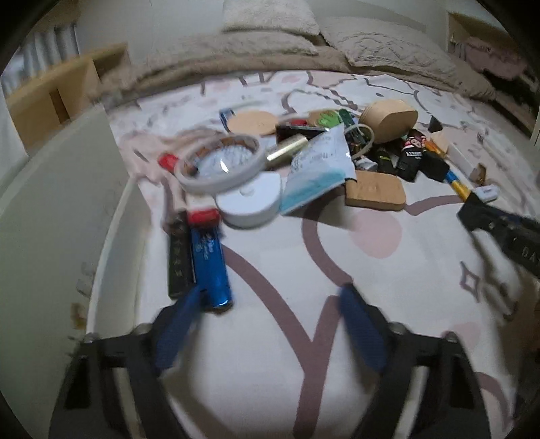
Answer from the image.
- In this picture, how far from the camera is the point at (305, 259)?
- 13 centimetres
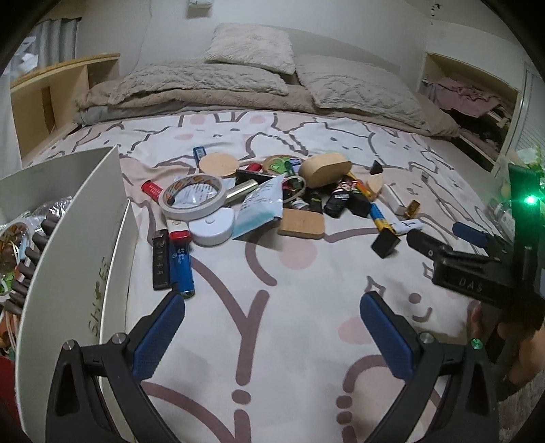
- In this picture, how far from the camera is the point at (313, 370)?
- 14 centimetres
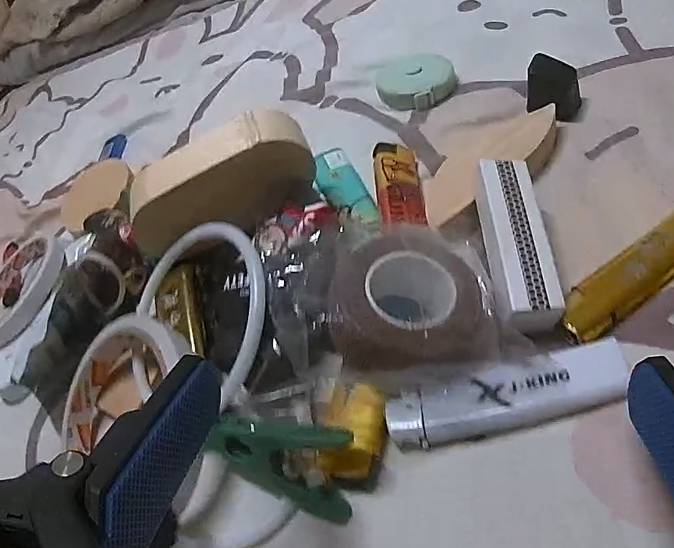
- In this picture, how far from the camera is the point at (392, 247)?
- 16 centimetres
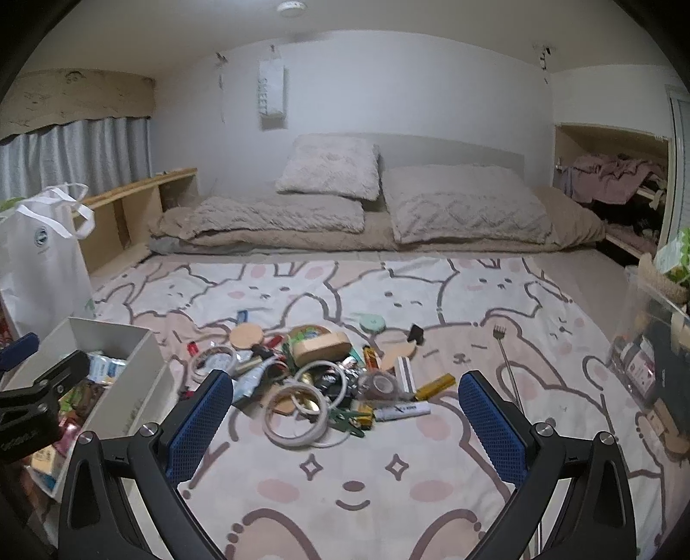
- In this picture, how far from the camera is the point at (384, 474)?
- 26 centimetres
